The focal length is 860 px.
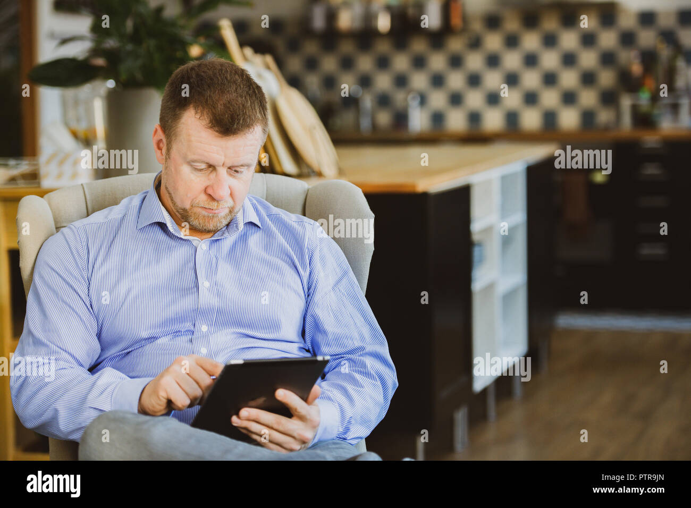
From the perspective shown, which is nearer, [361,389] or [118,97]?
[361,389]

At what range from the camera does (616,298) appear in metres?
5.08

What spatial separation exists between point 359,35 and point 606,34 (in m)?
1.71

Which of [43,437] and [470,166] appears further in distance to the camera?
[470,166]

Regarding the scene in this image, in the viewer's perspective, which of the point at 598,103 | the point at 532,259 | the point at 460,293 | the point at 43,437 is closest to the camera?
the point at 43,437

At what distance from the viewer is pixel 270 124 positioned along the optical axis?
2234mm

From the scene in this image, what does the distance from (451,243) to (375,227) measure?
15.0 inches

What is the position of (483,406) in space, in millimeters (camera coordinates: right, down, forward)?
(536, 591, 3311)

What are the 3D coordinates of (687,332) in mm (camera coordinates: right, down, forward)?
(1832, 420, 4582)

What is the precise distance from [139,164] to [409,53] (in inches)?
169

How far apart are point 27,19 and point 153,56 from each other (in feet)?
11.4

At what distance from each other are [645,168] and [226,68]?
4086 mm

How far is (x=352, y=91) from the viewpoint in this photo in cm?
621

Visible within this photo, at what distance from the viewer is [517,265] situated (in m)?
3.61

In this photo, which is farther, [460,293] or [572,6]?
[572,6]

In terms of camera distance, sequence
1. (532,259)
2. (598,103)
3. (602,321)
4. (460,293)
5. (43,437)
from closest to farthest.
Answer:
(43,437) < (460,293) < (532,259) < (602,321) < (598,103)

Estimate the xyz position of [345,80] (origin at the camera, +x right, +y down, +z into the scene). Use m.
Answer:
(0.00, -1.27, 6.27)

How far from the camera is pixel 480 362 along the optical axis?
300 centimetres

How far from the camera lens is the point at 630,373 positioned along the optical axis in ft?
12.6

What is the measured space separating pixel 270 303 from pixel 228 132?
1.10 ft

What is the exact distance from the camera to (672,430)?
3074mm

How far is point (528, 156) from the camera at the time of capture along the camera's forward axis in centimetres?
362

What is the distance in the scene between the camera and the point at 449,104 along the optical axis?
6094 mm
